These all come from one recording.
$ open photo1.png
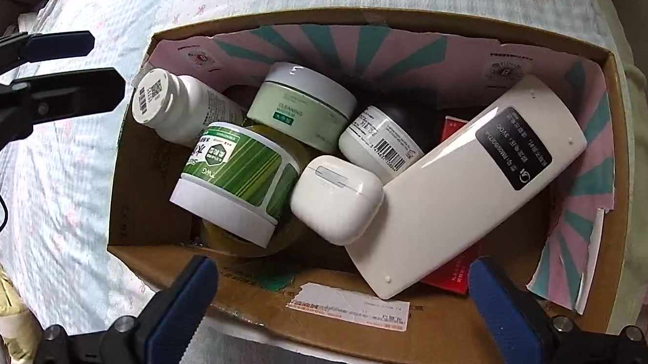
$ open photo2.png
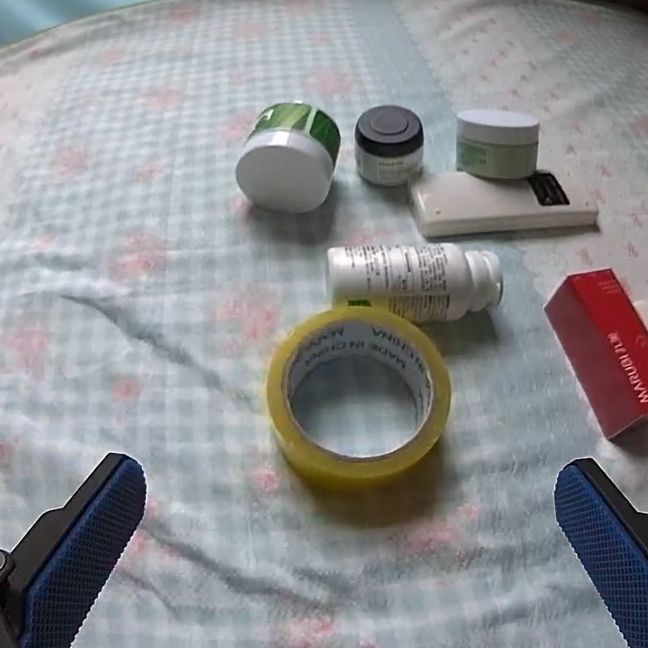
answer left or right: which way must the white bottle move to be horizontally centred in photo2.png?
left
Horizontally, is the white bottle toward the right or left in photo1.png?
left
